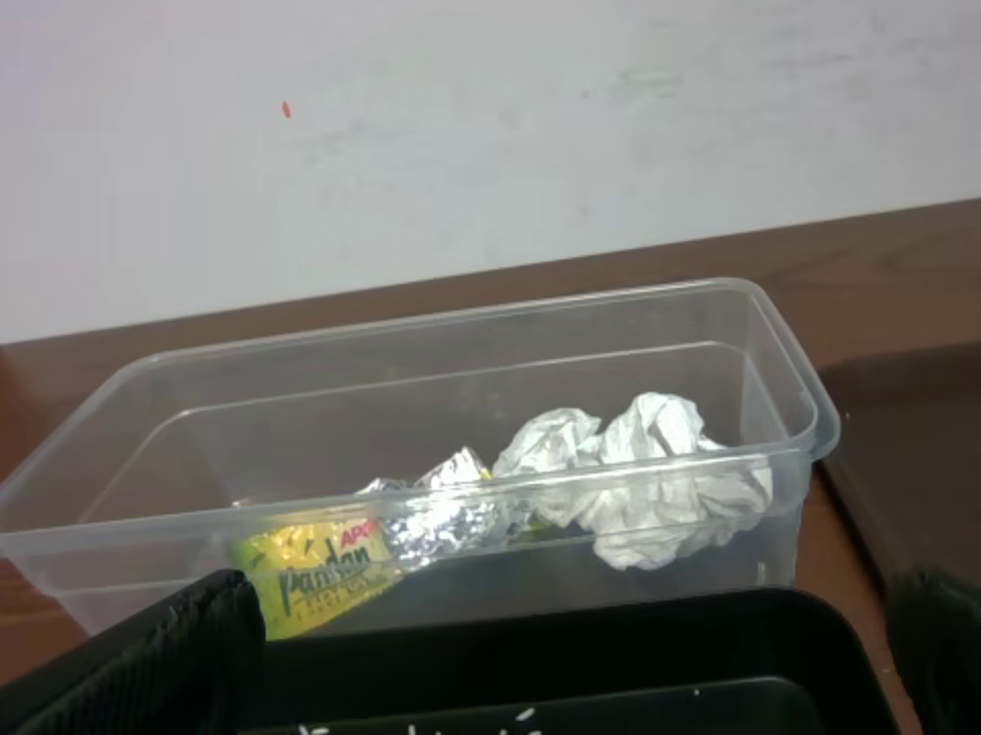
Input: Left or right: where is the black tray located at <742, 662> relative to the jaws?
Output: right
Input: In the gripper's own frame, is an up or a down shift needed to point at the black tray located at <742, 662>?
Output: down
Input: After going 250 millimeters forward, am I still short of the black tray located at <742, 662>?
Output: no
